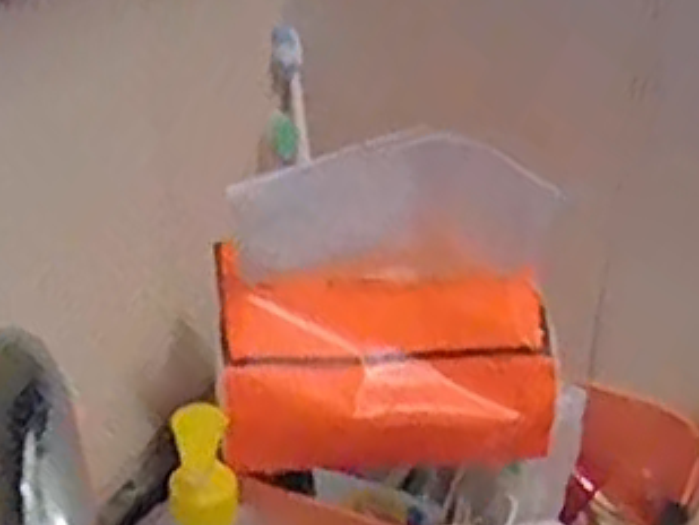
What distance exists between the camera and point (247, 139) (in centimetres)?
69.7

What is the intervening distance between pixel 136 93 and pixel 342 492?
0.744ft

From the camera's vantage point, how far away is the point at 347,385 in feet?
1.898

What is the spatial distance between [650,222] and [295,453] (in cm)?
28.2

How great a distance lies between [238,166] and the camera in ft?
2.277

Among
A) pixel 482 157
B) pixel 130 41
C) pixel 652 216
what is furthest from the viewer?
pixel 652 216

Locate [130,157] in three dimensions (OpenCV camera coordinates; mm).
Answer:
(-112, -53, 667)

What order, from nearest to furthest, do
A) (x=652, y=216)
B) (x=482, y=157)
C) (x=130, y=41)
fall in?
(x=482, y=157) → (x=130, y=41) → (x=652, y=216)

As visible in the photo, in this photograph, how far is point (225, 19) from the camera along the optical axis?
67.2 centimetres

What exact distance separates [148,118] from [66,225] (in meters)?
0.068

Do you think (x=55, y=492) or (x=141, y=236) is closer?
(x=55, y=492)

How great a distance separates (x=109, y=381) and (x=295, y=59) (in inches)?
7.79

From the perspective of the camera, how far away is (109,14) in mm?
646

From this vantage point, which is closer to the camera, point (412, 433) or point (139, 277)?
point (412, 433)

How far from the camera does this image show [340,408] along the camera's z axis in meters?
0.573

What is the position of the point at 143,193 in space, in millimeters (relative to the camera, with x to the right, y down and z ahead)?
(-106, -35, 671)

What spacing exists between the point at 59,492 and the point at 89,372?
410 mm

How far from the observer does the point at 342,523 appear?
60.5 cm

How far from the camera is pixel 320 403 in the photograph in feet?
1.880

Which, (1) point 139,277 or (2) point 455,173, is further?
(1) point 139,277

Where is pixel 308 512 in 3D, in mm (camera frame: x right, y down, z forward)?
(-20, 120, 609)

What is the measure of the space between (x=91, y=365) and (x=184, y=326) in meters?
0.052

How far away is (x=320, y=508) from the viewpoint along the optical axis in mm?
607
